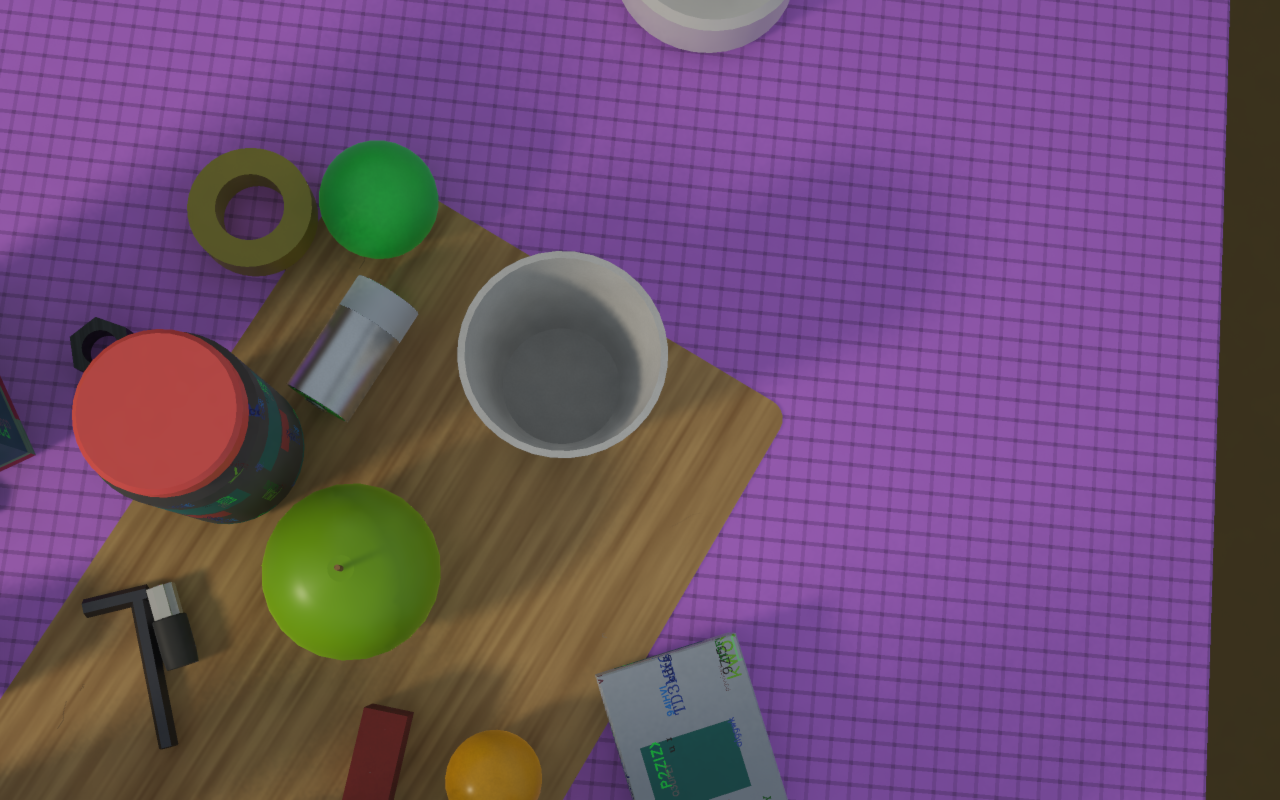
measured depth of the jar at (187, 428) - 545 mm
the plug at (172, 627) depth from viewpoint - 648 mm
measured distance the ball at (378, 199) to the cup at (562, 354) - 114 mm
camera depth of the cup at (562, 354) - 688 mm
depth at the spot at (1145, 276) - 717 mm
the spot at (357, 759) depth value - 628 mm
